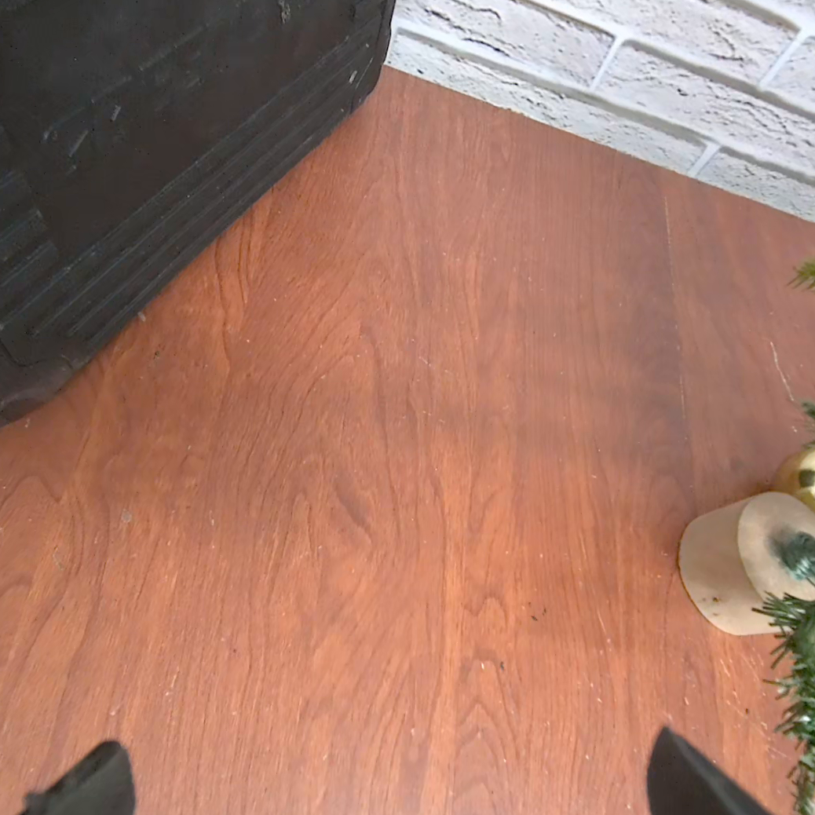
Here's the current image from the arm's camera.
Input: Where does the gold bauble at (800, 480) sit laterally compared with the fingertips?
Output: 11.0 in to the right.
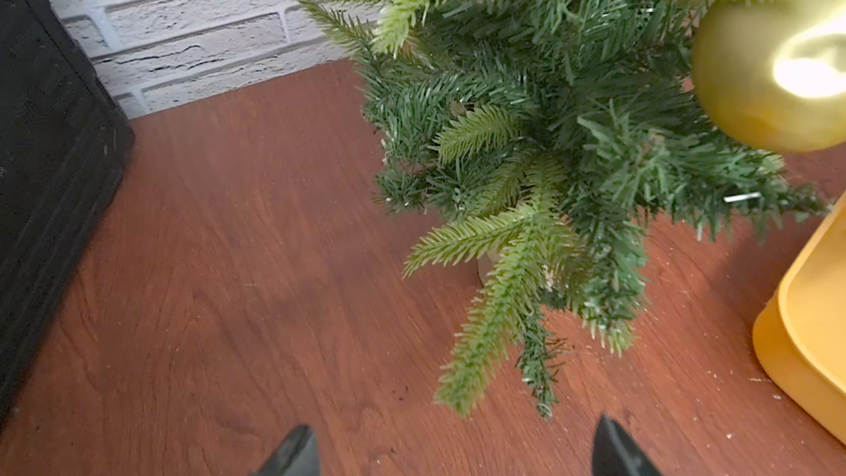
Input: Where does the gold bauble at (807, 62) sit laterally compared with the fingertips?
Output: 3.6 in to the right.
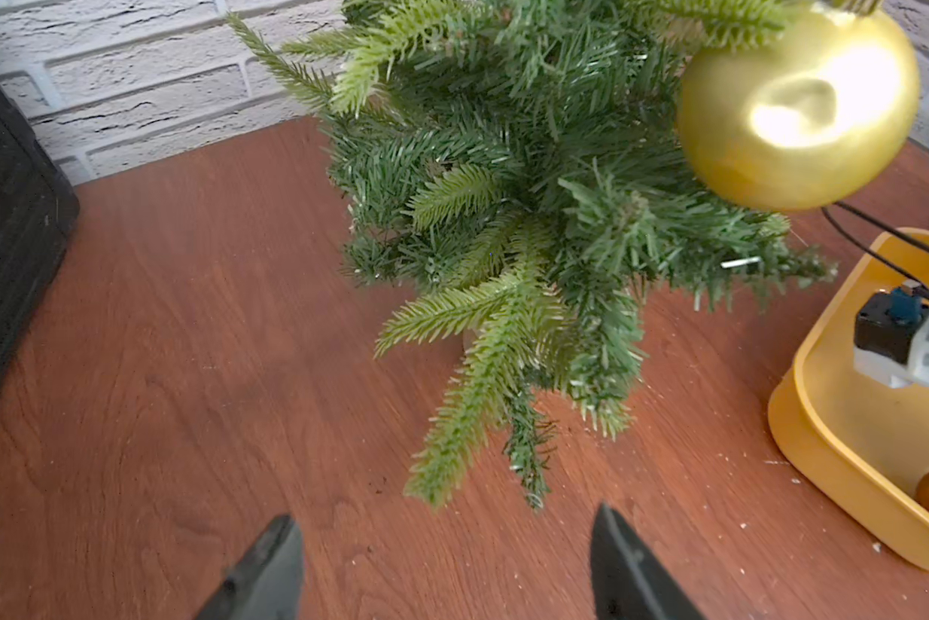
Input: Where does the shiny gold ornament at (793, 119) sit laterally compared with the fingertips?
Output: 3.2 in to the right.
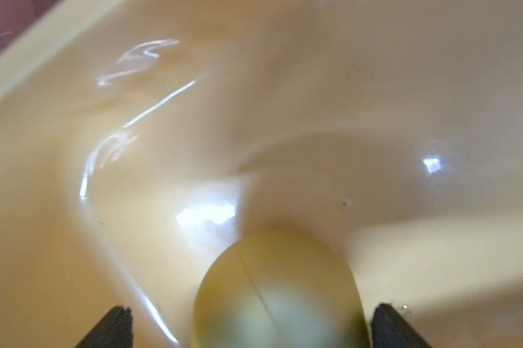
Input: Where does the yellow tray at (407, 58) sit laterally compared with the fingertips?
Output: 1.9 in to the right.
